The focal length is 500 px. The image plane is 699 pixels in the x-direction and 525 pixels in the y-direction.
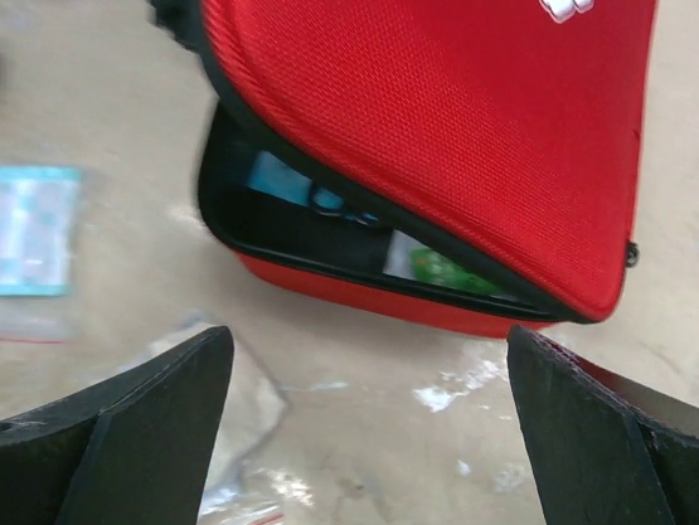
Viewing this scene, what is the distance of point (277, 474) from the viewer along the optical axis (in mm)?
306

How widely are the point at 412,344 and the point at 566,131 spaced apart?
0.576 feet

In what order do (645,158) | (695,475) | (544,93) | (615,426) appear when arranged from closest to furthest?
(695,475) < (615,426) < (544,93) < (645,158)

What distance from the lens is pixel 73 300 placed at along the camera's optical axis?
328 millimetres

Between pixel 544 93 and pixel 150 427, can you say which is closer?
pixel 150 427

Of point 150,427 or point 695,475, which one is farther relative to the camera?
point 150,427

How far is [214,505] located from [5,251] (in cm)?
21.4

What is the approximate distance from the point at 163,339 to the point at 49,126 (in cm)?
17.3

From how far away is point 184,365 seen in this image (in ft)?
0.369

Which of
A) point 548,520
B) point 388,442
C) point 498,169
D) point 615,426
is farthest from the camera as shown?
point 388,442

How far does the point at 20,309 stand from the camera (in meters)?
0.326

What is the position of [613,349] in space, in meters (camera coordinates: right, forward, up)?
(0.182, 0.329, -0.060)

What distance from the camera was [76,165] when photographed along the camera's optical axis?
0.349 m

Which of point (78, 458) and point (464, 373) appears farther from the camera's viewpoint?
point (464, 373)

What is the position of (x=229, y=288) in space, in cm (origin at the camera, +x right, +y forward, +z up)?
(-7.9, 33.2, -1.8)

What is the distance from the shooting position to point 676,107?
373mm

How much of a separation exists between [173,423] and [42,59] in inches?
14.40

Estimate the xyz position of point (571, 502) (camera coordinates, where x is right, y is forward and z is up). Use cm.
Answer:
(4.6, 9.9, -5.0)

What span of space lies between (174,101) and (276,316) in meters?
0.173

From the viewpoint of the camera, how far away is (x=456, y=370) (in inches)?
12.73

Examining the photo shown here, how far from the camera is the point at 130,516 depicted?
0.087 metres

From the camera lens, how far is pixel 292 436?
1.021 feet

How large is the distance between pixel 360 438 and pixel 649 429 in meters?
0.258
